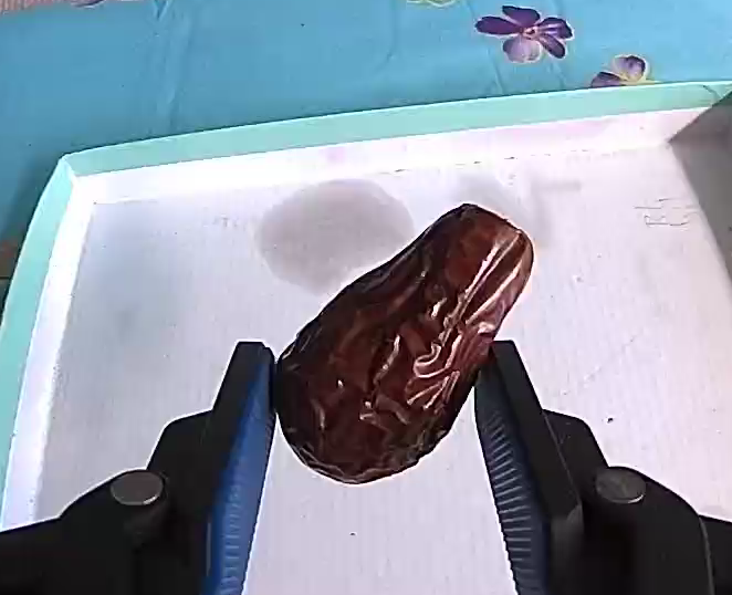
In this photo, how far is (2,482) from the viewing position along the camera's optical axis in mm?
203

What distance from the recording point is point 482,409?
0.113 metres

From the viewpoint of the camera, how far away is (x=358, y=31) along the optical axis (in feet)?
1.065

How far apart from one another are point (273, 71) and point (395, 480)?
0.207 metres

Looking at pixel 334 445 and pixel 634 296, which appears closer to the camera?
pixel 334 445

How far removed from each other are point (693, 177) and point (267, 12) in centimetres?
23.7

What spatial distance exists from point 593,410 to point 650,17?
0.216 meters

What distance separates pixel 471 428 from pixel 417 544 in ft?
0.136

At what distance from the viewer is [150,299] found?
0.254 metres

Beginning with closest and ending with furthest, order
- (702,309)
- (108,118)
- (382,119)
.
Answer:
(702,309), (382,119), (108,118)

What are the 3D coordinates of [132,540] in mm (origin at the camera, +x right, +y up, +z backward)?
(-27, -30, -74)

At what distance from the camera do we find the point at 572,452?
0.293 ft

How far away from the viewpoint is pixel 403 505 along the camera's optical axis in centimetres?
20.4

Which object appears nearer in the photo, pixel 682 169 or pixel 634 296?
pixel 634 296

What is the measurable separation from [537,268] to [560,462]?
161mm

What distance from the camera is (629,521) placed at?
7.5 cm

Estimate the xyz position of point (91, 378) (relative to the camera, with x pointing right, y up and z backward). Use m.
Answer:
(-0.102, -0.033, -0.239)

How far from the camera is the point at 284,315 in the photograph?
0.244m

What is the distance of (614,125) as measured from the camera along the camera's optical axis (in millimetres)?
255

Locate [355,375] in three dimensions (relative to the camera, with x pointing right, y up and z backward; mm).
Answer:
(-2, -12, -108)

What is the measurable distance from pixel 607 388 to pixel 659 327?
3.1 cm

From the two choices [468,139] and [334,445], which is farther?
[468,139]

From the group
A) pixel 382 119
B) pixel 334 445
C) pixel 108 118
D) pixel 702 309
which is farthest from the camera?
pixel 108 118
